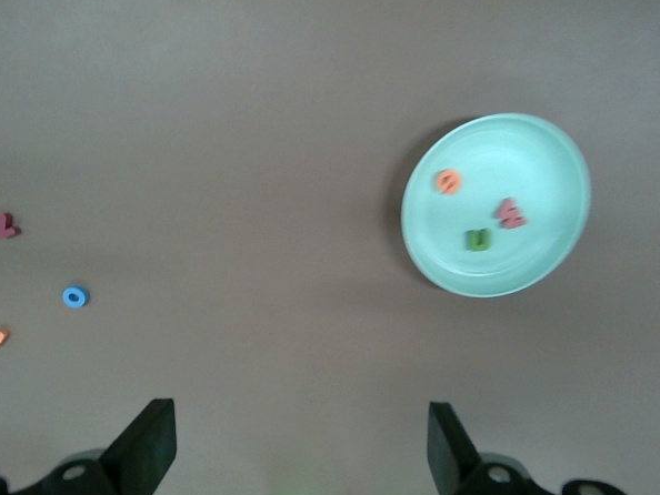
For this image, determine the depth of the green plate at x=537, y=153. I need it in centimeters. Reply in plain English. Depth: 45 cm.
What margin of depth does pixel x=78, y=382 have over pixel x=186, y=23 in centimeters? Reply in plain English. Around 12 cm, I think.
What's the depth to pixel x=308, y=128 in centimeters? Reply in plain English. Depth: 44 cm.
Camera distance of pixel x=138, y=81 in centimeters? Reply in plain English. Its depth is about 43 cm.
